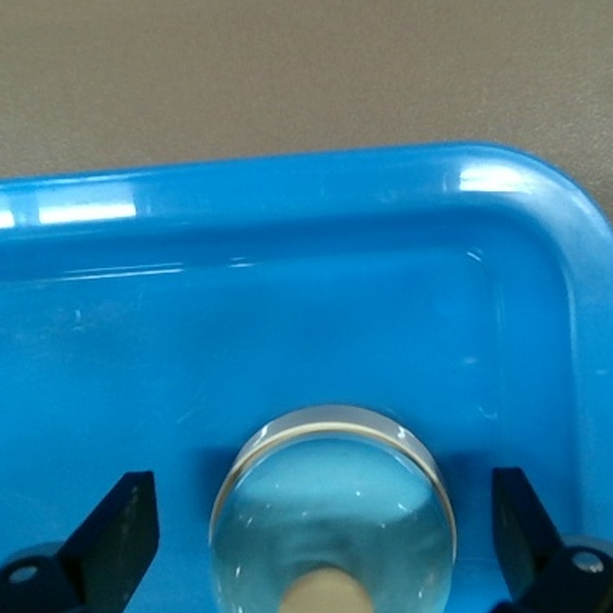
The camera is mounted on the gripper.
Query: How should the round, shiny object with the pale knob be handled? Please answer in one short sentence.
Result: It should be grasped gently and steadily, as its smooth surface may slip.
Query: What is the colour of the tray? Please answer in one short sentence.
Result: The tray is blue.
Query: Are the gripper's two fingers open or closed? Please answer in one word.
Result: Open
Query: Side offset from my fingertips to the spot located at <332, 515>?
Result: Right 0.4 centimetres.
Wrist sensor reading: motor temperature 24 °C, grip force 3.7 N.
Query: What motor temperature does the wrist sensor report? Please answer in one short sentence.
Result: The reported motor temperature is 24 °C.
